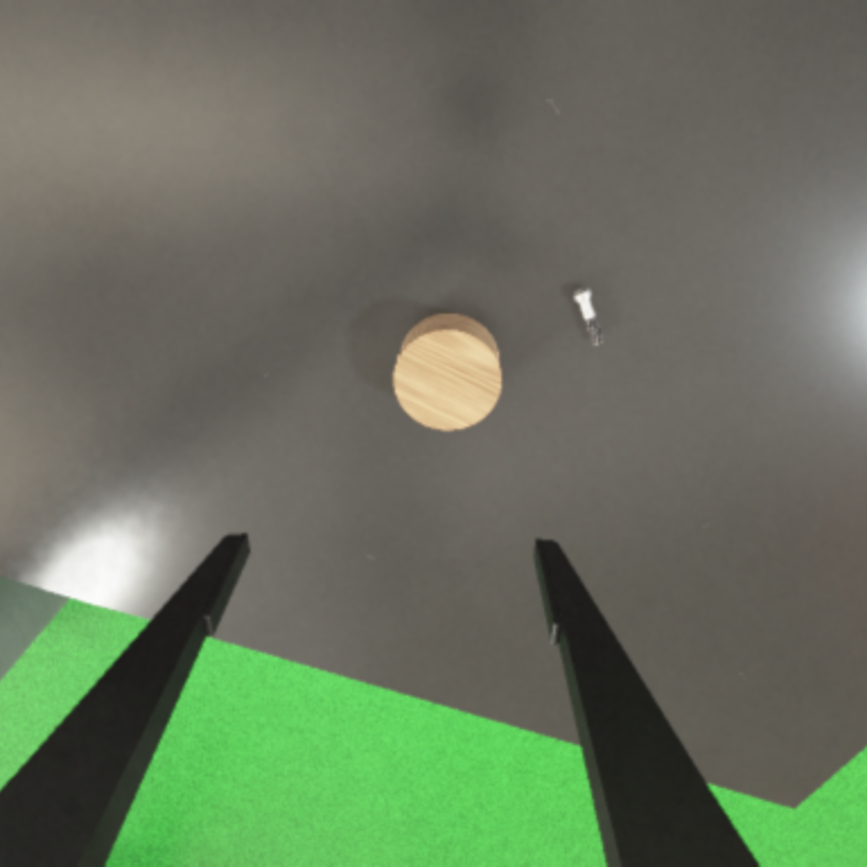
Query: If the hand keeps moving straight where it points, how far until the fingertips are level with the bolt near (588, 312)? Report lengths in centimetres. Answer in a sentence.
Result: Projected onto the approach axis, the distance from the fingertips to the bolt near (588, 312) comes to 14.6 centimetres.
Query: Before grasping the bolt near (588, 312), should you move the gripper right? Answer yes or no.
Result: yes
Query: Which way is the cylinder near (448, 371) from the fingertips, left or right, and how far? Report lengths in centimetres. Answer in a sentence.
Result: Compared with the fingertips, the cylinder near (448, 371) sits off to the side by 1.5 centimetres to the right.
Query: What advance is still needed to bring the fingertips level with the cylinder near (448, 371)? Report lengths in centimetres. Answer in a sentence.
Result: The gripper's remaining advance to be level with the cylinder near (448, 371) is 13.0 centimetres.
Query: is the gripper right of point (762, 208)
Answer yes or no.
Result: no
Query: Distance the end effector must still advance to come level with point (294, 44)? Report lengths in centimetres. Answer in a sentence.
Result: Point (294, 44) lies ahead of the gripper tips, along the gripper axis, by 15.9 centimetres.
